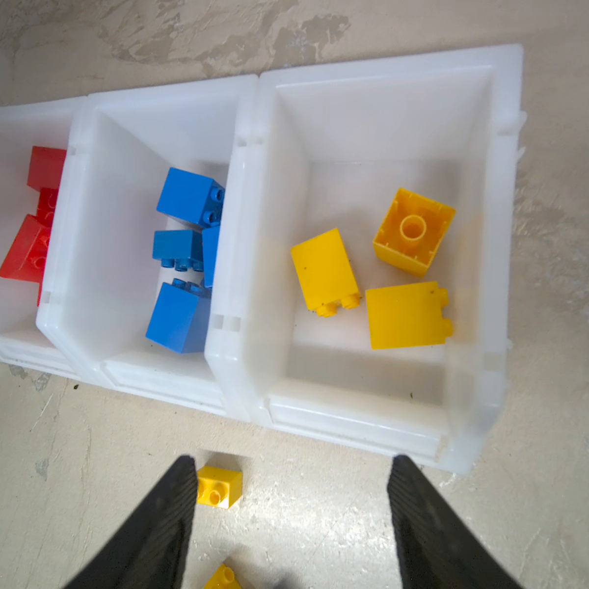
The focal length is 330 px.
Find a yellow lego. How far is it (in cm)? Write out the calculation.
Pixel: (417, 219)
Endpoints: (384, 218), (439, 245)
Apparent size = √((439 − 384)² + (245 − 218)²) = 61 px
Physical size ≈ 3.2 cm
Distance from the camera = focal length × physical size / apparent size = 330 × 3.2 / 61 = 17.3 cm
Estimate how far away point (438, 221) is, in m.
0.177
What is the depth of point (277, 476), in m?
0.230
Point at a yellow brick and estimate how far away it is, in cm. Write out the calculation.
Pixel: (404, 309)
Endpoints: (368, 320), (441, 312)
Apparent size = √((441 − 368)² + (320 − 312)²) = 73 px
Physical size ≈ 3.9 cm
Distance from the camera = focal length × physical size / apparent size = 330 × 3.9 / 73 = 17.6 cm
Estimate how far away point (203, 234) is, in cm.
22.9
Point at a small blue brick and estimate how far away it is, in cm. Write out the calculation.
Pixel: (192, 195)
Endpoints: (186, 221), (200, 175)
Apparent size = √((200 − 186)² + (221 − 175)²) = 48 px
Physical size ≈ 3.2 cm
Distance from the camera = focal length × physical size / apparent size = 330 × 3.2 / 48 = 22.0 cm
